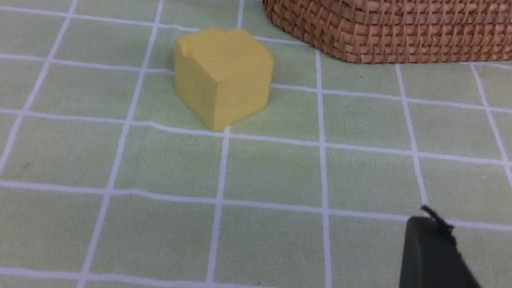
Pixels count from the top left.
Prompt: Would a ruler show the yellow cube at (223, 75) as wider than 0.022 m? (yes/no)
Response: yes

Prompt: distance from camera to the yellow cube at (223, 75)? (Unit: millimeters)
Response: 246

